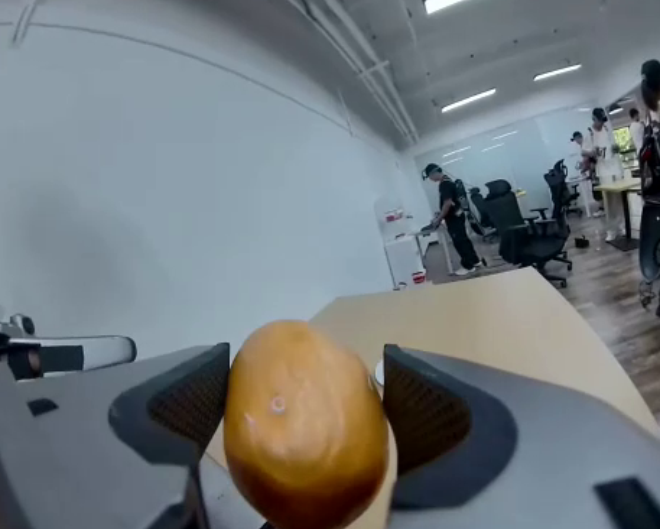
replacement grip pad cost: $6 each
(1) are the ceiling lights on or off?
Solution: The ceiling lights are on.
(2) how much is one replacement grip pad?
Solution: One replacement grip pad costs $6.
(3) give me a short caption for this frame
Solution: Gripper view in an open office
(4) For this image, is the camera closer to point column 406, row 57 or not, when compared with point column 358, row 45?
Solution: No
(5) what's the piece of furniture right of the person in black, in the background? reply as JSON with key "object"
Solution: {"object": "office chair"}
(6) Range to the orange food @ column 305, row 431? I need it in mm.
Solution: Approx. 68 millimetres
